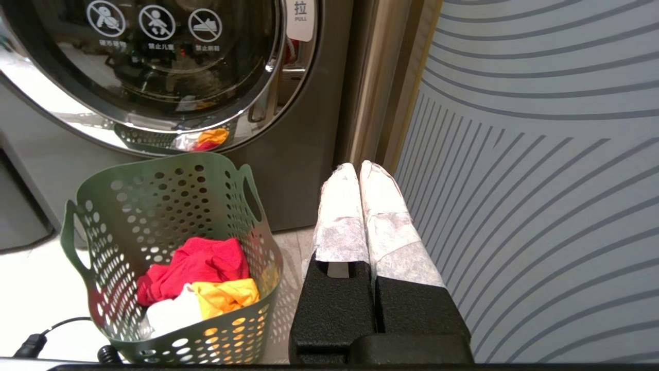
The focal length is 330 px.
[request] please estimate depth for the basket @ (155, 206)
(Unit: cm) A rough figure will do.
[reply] 72 cm
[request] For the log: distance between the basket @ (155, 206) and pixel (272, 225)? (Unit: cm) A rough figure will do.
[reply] 30 cm
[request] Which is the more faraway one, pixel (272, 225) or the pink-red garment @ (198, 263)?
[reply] Pixel (272, 225)
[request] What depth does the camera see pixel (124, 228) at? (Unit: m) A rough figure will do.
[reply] 0.68 m
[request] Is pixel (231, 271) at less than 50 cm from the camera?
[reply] No
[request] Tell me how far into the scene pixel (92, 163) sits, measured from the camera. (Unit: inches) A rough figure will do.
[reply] 27 in
